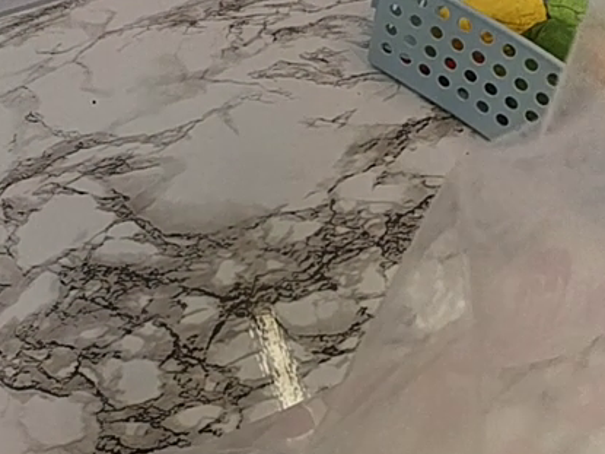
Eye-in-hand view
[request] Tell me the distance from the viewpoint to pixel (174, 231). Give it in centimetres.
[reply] Roughly 25.0 cm.
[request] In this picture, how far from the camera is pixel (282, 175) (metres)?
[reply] Roughly 0.275 m.
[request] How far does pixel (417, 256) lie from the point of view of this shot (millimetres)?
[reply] Pixel (417, 256) sits about 254 mm away.
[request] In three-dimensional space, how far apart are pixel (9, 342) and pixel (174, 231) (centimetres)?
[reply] Approximately 10.3 cm.
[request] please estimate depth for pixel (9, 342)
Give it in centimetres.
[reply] Maybe 20.9 cm.
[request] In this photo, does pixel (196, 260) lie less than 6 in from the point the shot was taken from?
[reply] No.
